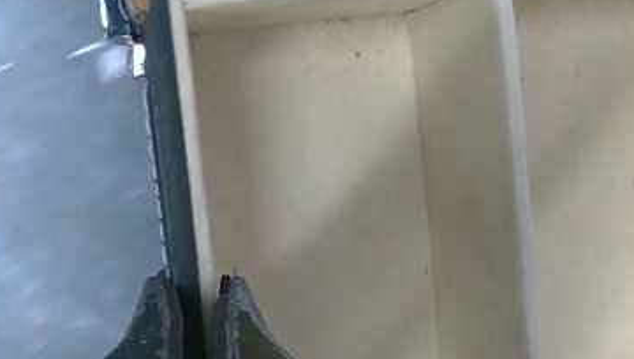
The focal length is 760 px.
[INFO] the spot at pixel [434, 342] camera distance: 18cm
[INFO] the spot at pixel [55, 118] camera distance: 18cm
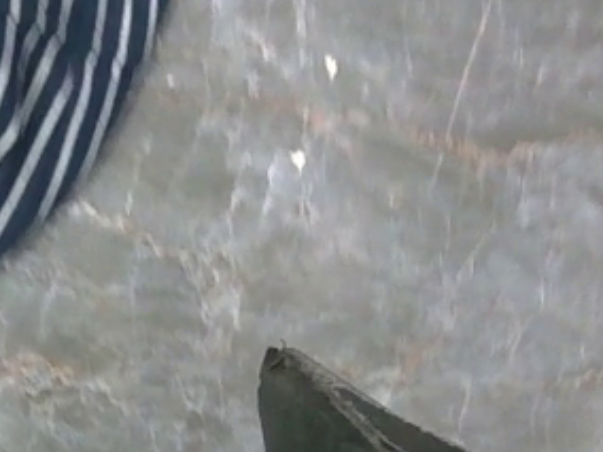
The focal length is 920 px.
[INFO] the spot at pixel [546, 153] camera distance: 25cm
[INFO] the spot at pixel [417, 90] camera distance: 24cm
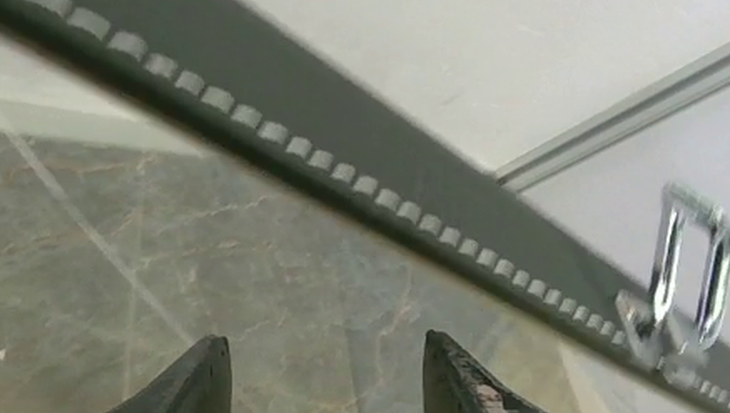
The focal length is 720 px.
[INFO] the spot at pixel [319, 176] camera distance: 10cm
[INFO] the spot at pixel [607, 56] camera distance: 61cm
